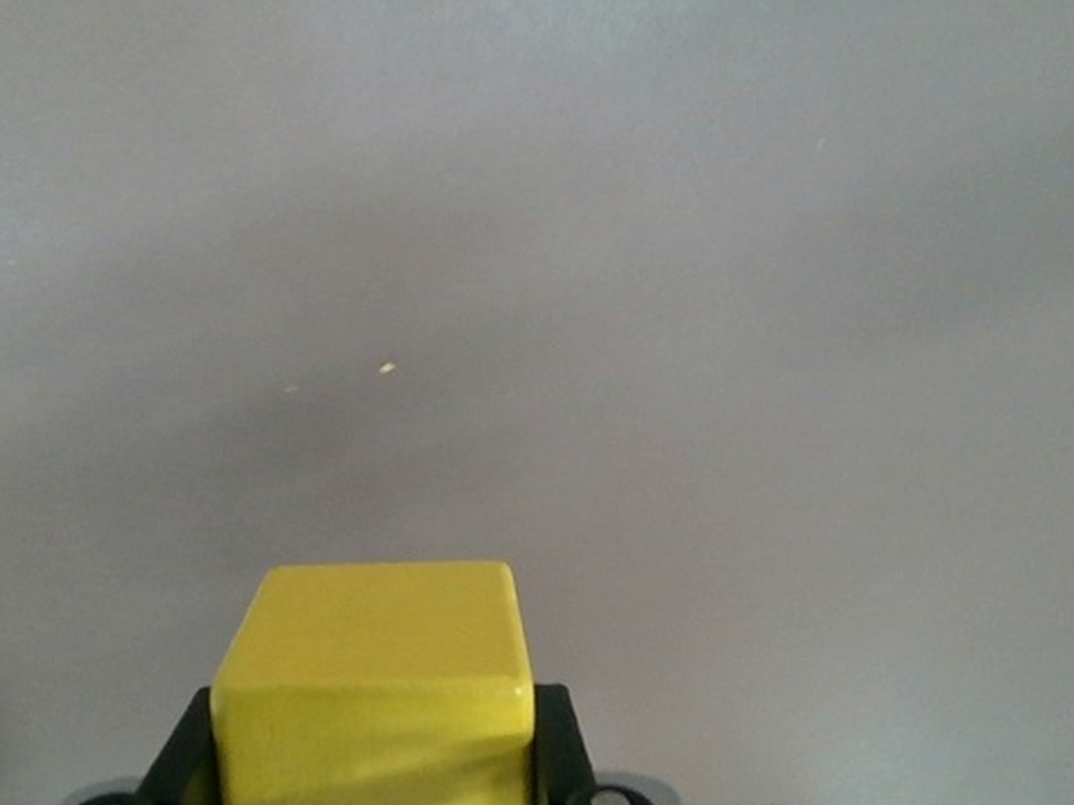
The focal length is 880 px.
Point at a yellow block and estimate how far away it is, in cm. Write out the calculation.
Pixel: (367, 720)
Opposite edges: (218, 755), (532, 755)
Apparent size = 532 - 218 = 314 px
Physical size ~ 4.8 cm
Distance from the camera = focal length * physical size / apparent size = 880 * 4.8 / 314 = 13.5 cm
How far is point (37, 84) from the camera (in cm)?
35.2
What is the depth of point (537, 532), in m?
0.418
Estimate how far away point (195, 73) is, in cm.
34.9
